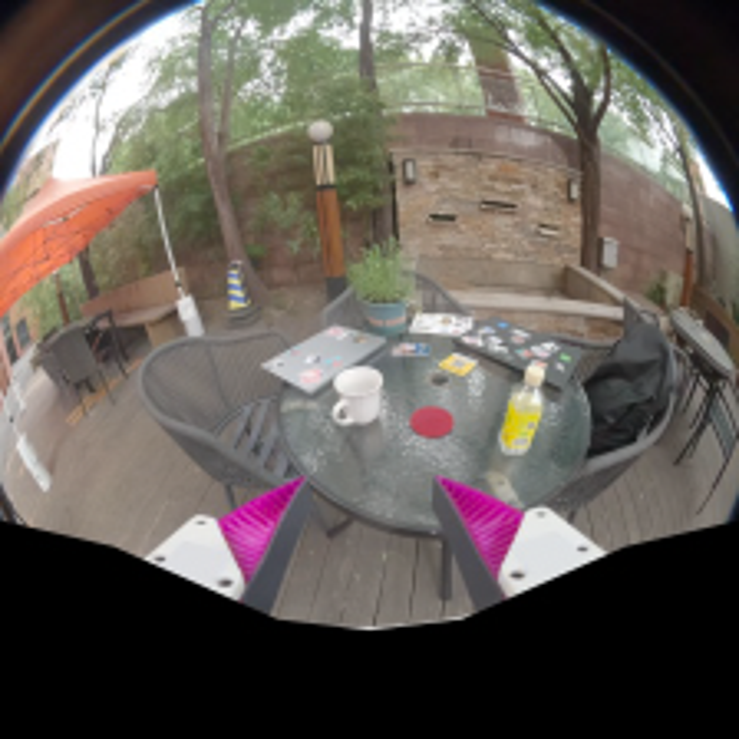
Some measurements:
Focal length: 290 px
Operator: Which is the more faraway one, the yellow bottle @ (x=522, y=414) or the spot at pixel (x=496, y=219)?
Robot: the spot at pixel (x=496, y=219)
Operator: Looking at this photo, what's the depth of the spot at pixel (x=272, y=311)?
Robot: 3.44 metres
Operator: From this vantage point, how far off is the spot at pixel (x=400, y=189)?
Robot: 2.97 metres
Operator: At what distance from the camera does the spot at pixel (x=186, y=318) appear?
Robot: 2.67 metres
Operator: depth check: the spot at pixel (x=199, y=242) beyond the spot at pixel (x=532, y=430)? True or false?
Robot: true
Operator: Depth estimate for the spot at pixel (x=447, y=146), please.
Robot: 2.59 metres
